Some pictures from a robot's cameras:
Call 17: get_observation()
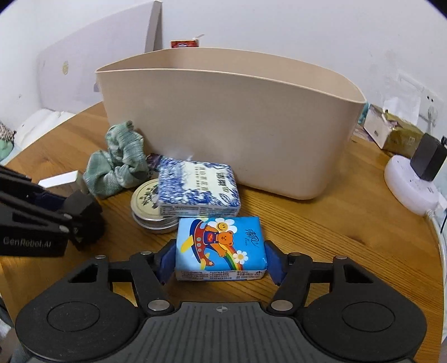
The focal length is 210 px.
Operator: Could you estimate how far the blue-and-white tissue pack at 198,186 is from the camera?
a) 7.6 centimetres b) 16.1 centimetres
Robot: b
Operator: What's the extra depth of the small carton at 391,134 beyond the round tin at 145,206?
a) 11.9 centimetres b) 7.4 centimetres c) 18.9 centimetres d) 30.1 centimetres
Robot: a
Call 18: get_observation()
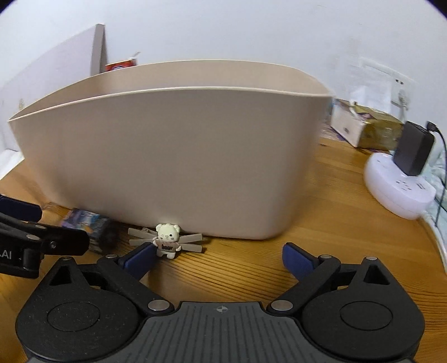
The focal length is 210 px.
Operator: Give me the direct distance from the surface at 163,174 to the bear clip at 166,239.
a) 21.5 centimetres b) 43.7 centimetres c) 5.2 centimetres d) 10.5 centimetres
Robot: c
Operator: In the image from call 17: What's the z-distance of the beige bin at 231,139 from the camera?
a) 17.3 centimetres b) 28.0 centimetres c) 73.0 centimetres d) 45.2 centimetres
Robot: a
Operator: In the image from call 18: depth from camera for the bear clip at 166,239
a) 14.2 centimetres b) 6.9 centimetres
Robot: a
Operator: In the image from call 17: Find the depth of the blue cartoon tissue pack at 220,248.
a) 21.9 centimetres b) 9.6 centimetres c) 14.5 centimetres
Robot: c
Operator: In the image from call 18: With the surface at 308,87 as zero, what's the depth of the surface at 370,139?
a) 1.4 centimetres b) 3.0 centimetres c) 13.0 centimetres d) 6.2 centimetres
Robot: c
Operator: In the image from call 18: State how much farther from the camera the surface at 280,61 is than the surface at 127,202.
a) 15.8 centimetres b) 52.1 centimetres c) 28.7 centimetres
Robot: c
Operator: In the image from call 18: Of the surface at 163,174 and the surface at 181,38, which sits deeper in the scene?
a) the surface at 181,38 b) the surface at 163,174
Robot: a
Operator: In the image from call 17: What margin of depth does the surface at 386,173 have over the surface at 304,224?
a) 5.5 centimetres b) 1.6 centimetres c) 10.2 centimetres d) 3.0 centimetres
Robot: a
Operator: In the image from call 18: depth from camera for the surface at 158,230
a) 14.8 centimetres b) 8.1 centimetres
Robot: a
